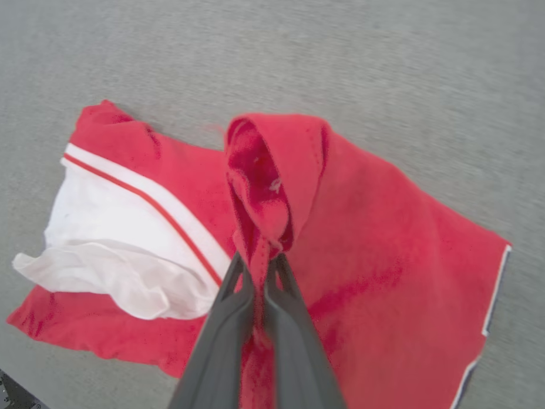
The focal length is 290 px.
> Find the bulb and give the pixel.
I can't answer that: there isn't a bulb in the photo.
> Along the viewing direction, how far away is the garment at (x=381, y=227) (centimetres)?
16.0 centimetres
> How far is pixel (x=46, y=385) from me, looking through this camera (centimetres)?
21.2 centimetres
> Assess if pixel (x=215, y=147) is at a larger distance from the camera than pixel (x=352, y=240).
Yes
